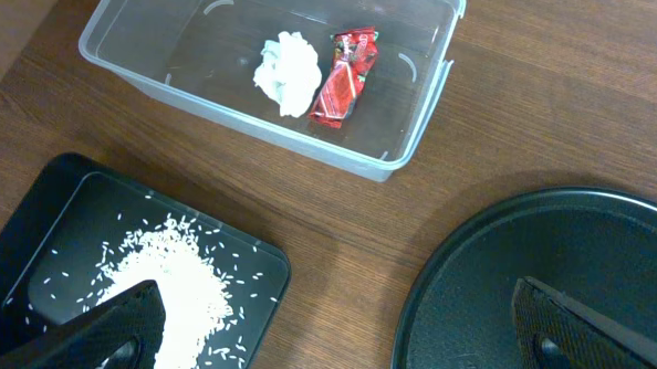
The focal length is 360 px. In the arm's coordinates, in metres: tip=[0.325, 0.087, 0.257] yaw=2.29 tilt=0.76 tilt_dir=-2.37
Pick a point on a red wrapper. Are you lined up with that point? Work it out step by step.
Red wrapper: at (355, 42)
Spot straight below the gripper: (350, 286)
Error right in the picture ≈ 0.006 m
Error up in the picture ≈ 0.255 m
Picture right, in the arm's axes = (cos(yaw), sin(yaw)) = (cos(2.29), sin(2.29)) = (-0.659, 0.752)
Picture up, in the arm's axes = (-sin(yaw), cos(yaw)) = (-0.752, -0.659)
Move = error right · picture right + error up · picture up = 0.006 · (-0.659, 0.752) + 0.255 · (-0.752, -0.659) = (-0.196, -0.164) m
Target = tip + move = (0.325, 0.087) + (-0.196, -0.164) = (0.129, -0.077) m
Length of the move = √((-0.196)² + (-0.164)²) = 0.256 m
Lined up (within 0.02 m)? 0.256 ≥ 0.02, so no
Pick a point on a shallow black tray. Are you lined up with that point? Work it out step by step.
Shallow black tray: at (80, 197)
Spot straight below the gripper: (350, 286)
Error right in the picture ≈ -0.289 m
Error up in the picture ≈ 0.087 m
Picture right, in the arm's axes = (cos(yaw), sin(yaw)) = (cos(2.29), sin(2.29)) = (-0.659, 0.752)
Picture up, in the arm's axes = (-sin(yaw), cos(yaw)) = (-0.752, -0.659)
Move = error right · picture right + error up · picture up = -0.289 · (-0.659, 0.752) + 0.087 · (-0.752, -0.659) = (0.125, -0.275) m
Target = tip + move = (0.325, 0.087) + (0.125, -0.275) = (0.450, -0.188) m
Length of the move = √(0.125² + (-0.275)²) = 0.302 m
Lined up (within 0.02 m)? 0.302 ≥ 0.02, so no
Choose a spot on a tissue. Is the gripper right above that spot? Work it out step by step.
Tissue: at (287, 75)
Spot straight below the gripper: (350, 286)
Error right in the picture ≈ -0.066 m
Error up in the picture ≈ 0.209 m
Picture right, in the arm's axes = (cos(yaw), sin(yaw)) = (cos(2.29), sin(2.29)) = (-0.659, 0.752)
Picture up, in the arm's axes = (-sin(yaw), cos(yaw)) = (-0.752, -0.659)
Move = error right · picture right + error up · picture up = -0.066 · (-0.659, 0.752) + 0.209 · (-0.752, -0.659) = (-0.114, -0.187) m
Target = tip + move = (0.325, 0.087) + (-0.114, -0.187) = (0.211, -0.100) m
Length of the move = √((-0.114)² + (-0.187)²) = 0.219 m
Lined up (within 0.02 m)? 0.219 ≥ 0.02, so no
